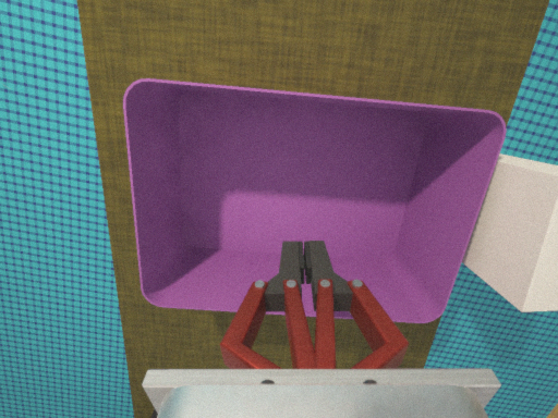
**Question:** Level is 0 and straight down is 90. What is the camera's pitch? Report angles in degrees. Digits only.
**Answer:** 70

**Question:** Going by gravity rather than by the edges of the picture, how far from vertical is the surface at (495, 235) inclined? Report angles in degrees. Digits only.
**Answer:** 0

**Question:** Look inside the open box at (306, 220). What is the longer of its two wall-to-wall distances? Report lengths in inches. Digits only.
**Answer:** 9.3

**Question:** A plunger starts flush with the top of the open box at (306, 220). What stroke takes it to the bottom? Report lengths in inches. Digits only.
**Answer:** 3.8

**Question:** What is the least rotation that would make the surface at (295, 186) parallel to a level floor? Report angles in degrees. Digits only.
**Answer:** 0

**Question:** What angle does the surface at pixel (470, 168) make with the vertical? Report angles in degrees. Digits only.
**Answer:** 0

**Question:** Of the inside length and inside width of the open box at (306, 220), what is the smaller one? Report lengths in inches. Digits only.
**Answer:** 6.4

